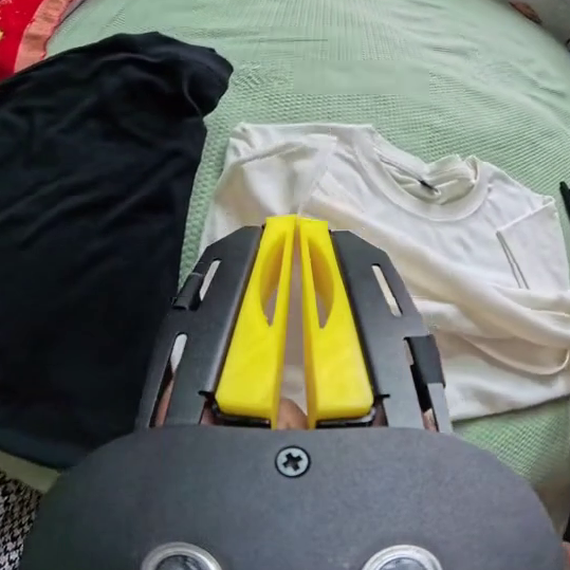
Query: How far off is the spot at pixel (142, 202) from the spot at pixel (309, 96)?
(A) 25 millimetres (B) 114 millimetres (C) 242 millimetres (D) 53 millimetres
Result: (C)
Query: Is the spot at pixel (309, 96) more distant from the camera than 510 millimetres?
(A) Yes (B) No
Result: (B)
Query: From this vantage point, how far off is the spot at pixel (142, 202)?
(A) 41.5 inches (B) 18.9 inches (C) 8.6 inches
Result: (C)
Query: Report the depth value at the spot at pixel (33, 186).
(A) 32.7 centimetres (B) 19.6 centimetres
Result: (B)
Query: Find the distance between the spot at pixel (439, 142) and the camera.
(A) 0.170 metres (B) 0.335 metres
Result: (B)
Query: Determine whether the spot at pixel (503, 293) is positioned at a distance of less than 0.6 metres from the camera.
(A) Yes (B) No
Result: (A)
